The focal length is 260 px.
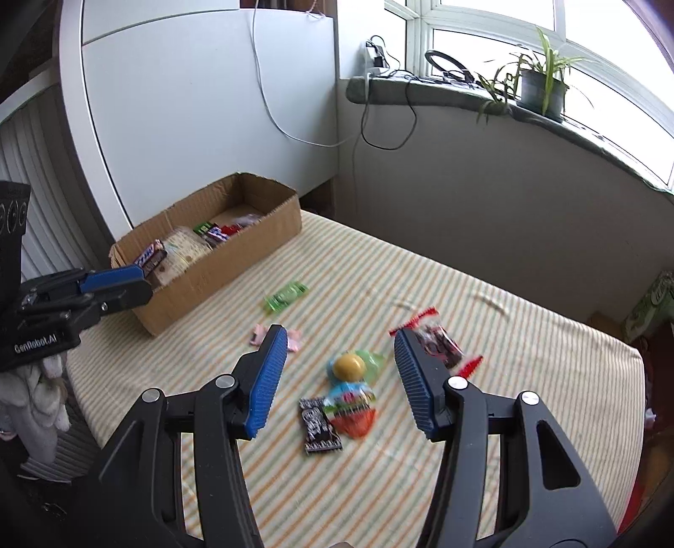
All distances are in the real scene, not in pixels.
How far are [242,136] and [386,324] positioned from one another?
1.534 ft

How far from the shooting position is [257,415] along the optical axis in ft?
0.23

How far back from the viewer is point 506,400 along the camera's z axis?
0.07 metres

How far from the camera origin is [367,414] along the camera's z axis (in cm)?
18.1

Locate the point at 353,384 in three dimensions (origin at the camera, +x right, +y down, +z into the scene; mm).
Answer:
(13, 99, 201)

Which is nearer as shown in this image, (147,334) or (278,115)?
(147,334)

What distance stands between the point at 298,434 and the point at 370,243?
0.25 metres

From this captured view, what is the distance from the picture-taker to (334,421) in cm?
18.0

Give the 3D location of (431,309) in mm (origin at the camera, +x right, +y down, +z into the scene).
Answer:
(95, 44, 250)

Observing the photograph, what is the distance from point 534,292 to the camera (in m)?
0.61

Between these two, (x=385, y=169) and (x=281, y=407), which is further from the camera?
(x=385, y=169)

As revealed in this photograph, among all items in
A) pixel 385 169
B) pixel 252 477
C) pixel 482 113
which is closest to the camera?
pixel 252 477

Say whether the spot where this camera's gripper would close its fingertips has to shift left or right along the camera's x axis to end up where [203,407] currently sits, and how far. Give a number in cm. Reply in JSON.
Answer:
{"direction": "left", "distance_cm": 4.1}

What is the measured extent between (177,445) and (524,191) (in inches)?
27.81

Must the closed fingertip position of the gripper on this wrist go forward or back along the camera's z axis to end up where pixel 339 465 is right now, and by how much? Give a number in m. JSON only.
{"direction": "forward", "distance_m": 0.031}

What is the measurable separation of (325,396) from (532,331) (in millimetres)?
243

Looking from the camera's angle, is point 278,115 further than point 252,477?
Yes

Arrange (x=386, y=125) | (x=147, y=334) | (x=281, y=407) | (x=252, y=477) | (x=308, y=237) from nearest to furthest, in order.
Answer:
(x=252, y=477)
(x=281, y=407)
(x=147, y=334)
(x=308, y=237)
(x=386, y=125)

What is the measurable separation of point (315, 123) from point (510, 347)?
673 mm

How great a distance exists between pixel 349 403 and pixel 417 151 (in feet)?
2.04

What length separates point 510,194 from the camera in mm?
521

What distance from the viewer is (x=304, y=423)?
7.35 inches

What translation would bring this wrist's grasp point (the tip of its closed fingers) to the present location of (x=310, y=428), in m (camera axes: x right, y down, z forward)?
(-0.024, 0.093, 0.047)

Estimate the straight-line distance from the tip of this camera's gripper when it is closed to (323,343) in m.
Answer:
0.13

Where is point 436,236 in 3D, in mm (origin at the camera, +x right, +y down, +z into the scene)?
(286, -86, 722)

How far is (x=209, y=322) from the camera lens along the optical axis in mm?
263

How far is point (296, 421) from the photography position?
0.19m
